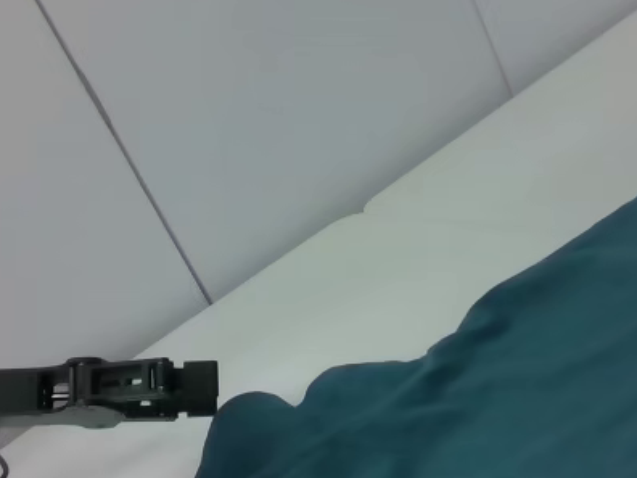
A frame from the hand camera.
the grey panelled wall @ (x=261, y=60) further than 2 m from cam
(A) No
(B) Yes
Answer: (A) No
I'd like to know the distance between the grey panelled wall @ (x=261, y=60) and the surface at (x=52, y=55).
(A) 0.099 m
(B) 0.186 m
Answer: (B) 0.186 m
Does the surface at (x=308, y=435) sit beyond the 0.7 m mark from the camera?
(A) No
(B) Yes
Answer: (A) No
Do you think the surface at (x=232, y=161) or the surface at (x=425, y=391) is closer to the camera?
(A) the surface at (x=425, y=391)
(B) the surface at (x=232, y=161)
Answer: (A) the surface at (x=425, y=391)
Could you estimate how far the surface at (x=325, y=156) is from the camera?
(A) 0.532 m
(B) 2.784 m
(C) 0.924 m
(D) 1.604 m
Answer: (C) 0.924 m
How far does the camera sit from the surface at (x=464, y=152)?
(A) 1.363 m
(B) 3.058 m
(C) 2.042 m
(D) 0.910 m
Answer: (D) 0.910 m
